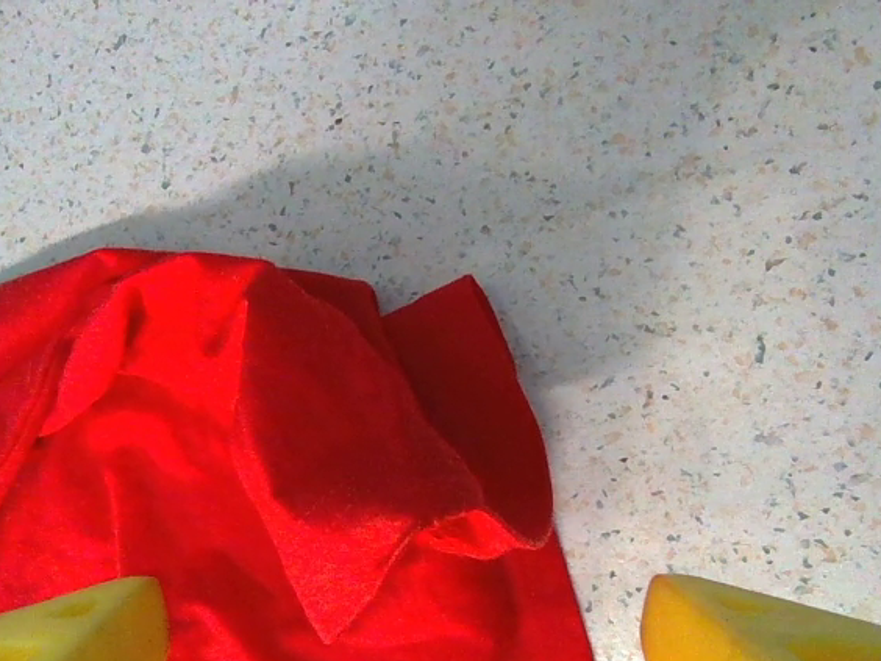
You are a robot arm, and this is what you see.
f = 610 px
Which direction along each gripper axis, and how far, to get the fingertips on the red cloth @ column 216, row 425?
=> Left 67 millimeters, then down 41 millimeters, then forward 125 millimeters.
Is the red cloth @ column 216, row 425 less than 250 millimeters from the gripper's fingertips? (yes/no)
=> Yes.
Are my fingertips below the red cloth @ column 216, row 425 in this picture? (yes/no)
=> Yes.
